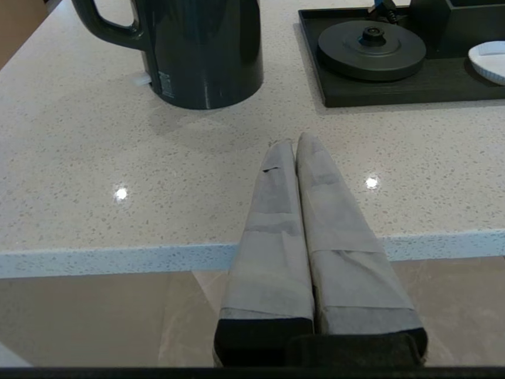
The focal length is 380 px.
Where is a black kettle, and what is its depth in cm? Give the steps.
Location: (200, 26)
Edge pixels: (90, 32), (260, 32)
Size in pixels = 260 - 90 = 170 px
Actual size ≈ 17.7 cm
Depth = focal length · actual size / size in pixels = 380 · 17.7 / 170 = 39.6 cm
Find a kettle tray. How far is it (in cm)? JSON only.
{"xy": [447, 81], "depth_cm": 47.3}
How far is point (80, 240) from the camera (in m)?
0.323
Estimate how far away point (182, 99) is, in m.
0.441
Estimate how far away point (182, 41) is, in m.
0.393
